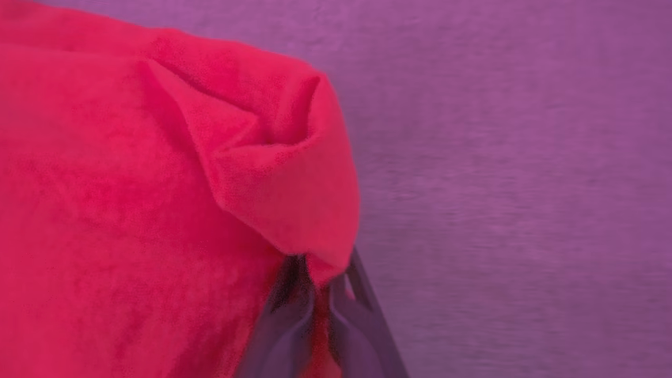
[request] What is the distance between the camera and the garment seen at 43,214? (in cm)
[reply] About 11.1 cm from the camera.
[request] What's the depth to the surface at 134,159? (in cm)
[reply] Approximately 11.3 cm.
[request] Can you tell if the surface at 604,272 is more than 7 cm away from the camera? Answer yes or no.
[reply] Yes.
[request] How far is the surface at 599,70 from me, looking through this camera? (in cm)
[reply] It's roughly 13.8 cm from the lens.
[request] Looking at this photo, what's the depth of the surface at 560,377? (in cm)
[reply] Depth: 12.1 cm.
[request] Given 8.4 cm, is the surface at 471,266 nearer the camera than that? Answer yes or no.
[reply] No.
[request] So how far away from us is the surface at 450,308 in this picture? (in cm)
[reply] It's about 12.3 cm away.
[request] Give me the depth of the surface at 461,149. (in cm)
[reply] I'd estimate 13.2 cm.
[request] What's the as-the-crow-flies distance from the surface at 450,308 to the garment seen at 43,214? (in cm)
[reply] My estimate is 12.8 cm.
